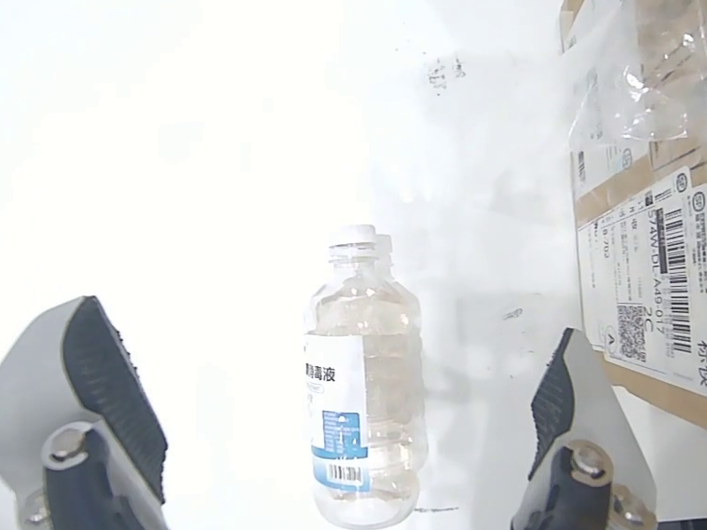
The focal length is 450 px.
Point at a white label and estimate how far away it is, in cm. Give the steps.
Pixel: (335, 362)
Edges: (333, 336), (342, 490)
Apparent size = sqrt((342 - 333)^2 + (490 - 336)^2) = 154 px
True size: about 8.9 cm
Depth = focal length * true size / apparent size = 450 * 8.9 / 154 = 26.0 cm
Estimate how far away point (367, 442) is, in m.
0.249
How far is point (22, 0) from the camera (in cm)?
35.2
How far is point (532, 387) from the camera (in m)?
0.297
